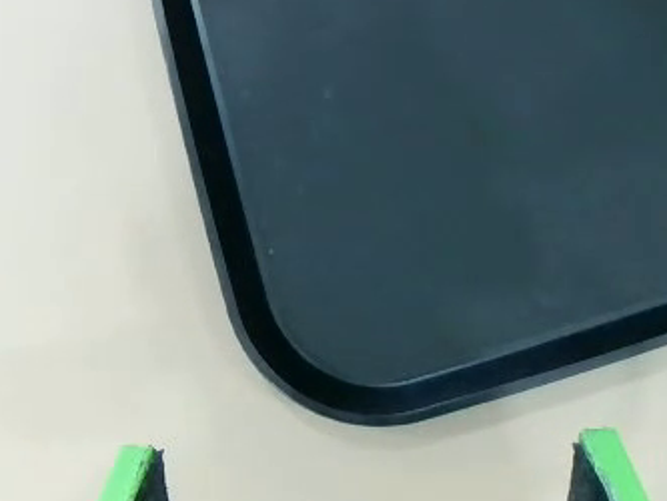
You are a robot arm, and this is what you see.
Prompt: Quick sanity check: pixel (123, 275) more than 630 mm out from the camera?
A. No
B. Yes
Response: A

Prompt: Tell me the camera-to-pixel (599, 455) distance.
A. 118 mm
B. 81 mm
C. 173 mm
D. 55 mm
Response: A

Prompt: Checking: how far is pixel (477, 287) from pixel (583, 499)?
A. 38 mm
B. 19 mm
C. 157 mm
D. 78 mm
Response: C

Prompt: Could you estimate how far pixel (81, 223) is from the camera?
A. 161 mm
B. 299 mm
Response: B

